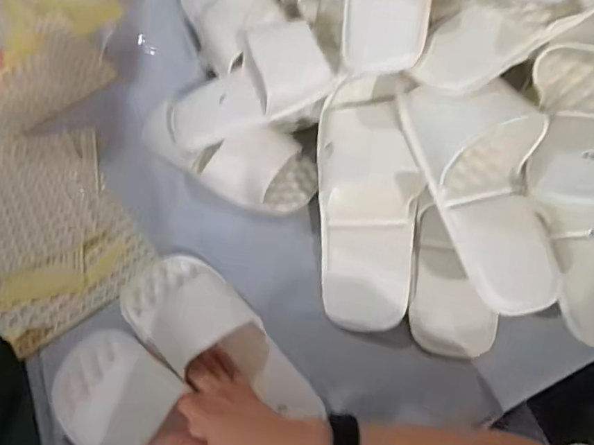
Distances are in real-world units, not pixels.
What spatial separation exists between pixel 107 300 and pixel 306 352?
0.220m

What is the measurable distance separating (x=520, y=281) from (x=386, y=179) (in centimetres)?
16.2

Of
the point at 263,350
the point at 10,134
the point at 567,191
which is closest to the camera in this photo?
the point at 567,191

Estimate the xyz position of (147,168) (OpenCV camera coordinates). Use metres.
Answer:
(-0.178, -0.064, 0.599)

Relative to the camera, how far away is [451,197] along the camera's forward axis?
0.465 m

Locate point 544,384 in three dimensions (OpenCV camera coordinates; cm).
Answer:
(24.7, 16.2, 50.1)

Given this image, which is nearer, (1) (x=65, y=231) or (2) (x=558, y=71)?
(2) (x=558, y=71)

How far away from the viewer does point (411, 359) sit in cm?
49.9

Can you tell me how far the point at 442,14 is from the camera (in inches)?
21.23

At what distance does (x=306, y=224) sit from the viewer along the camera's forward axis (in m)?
0.565

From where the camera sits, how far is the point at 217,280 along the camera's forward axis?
1.661 ft

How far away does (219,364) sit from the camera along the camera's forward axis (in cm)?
46.3

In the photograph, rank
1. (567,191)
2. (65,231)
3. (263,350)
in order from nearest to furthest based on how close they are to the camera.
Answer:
(567,191), (263,350), (65,231)

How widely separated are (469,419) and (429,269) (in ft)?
0.487

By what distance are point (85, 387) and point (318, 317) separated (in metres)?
0.233

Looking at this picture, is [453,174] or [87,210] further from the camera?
[87,210]

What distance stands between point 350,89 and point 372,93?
2.4 centimetres

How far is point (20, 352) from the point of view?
508 millimetres

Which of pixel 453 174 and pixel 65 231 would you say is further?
pixel 65 231

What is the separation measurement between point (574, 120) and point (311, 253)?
29.3 cm

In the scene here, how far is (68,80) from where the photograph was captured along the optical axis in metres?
0.671

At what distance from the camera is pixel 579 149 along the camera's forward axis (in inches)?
17.98

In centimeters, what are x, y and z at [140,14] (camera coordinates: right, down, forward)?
(-22.4, -29.8, 71.8)
